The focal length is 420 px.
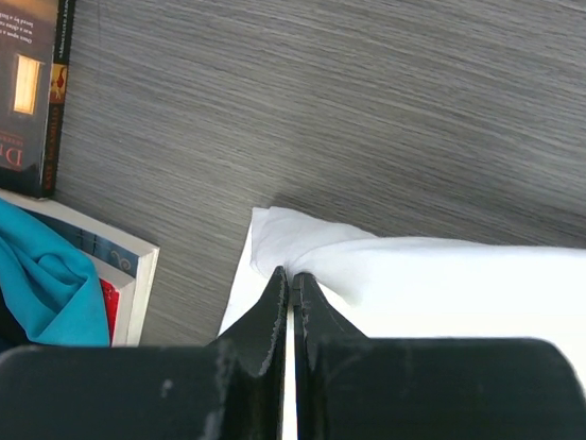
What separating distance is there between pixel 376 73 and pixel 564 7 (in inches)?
3.67

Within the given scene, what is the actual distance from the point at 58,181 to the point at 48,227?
0.05 meters

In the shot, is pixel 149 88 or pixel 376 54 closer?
pixel 376 54

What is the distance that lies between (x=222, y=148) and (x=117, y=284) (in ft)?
0.36

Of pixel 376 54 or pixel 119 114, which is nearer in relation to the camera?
pixel 376 54

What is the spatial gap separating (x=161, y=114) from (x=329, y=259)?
148 millimetres

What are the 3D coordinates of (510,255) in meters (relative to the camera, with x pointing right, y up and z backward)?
(0.106, -0.017, -0.199)

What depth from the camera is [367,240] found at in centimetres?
21.4

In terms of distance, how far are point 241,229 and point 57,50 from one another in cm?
16.4

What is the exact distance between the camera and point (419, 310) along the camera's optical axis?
216 millimetres

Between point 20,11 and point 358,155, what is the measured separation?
0.23 m

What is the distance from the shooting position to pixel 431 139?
228 mm

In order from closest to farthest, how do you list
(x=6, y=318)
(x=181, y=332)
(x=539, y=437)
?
(x=539, y=437)
(x=6, y=318)
(x=181, y=332)

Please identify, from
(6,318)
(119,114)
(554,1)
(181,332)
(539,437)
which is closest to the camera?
(539,437)

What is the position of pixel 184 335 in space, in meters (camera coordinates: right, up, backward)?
(-0.080, -0.084, -0.306)

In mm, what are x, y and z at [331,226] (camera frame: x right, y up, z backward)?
(22, -4, -234)

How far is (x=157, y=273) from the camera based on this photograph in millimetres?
300

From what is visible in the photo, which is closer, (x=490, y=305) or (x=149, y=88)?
(x=490, y=305)

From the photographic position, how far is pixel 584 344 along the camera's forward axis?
0.676 ft

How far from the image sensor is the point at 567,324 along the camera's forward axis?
20.4cm

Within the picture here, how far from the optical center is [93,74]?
278 millimetres

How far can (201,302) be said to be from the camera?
295mm

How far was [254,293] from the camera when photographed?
0.905 feet
